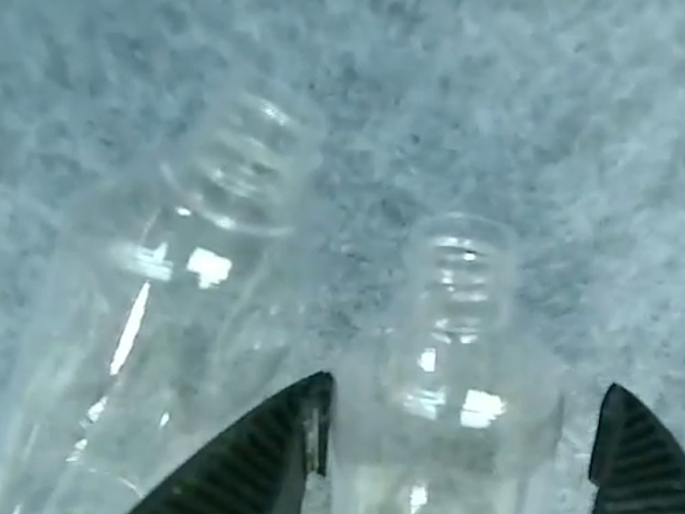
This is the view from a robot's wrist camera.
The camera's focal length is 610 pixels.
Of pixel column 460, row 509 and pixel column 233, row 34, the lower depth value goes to pixel column 233, row 34.
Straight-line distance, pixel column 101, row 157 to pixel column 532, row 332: 4 inches.
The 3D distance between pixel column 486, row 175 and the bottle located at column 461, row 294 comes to 1 inch.
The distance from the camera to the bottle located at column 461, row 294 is 5 inches.
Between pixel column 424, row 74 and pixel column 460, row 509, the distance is 4 inches.
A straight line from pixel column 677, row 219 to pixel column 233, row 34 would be 3 inches long.
